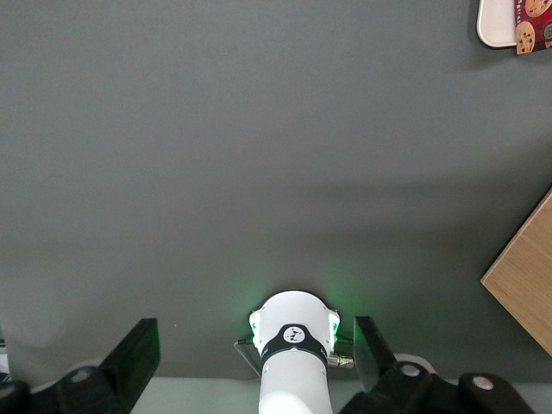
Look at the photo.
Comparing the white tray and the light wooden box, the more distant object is the light wooden box.
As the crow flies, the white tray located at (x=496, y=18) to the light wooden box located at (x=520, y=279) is 16 inches.
